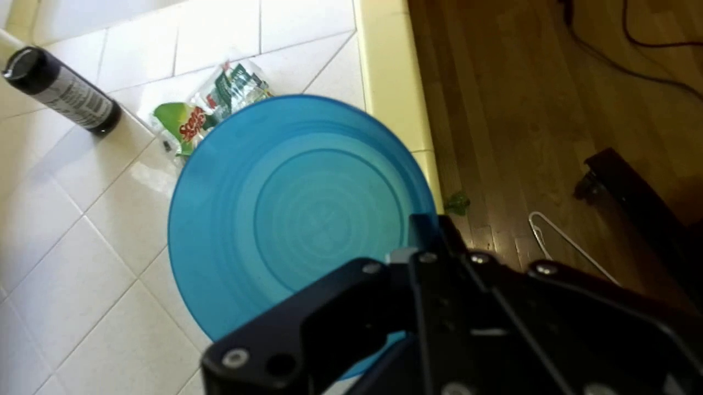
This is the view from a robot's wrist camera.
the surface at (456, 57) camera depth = 1.456m
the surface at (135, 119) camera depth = 0.455m
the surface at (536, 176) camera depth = 1.227m
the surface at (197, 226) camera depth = 0.174m
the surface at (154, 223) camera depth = 0.399m
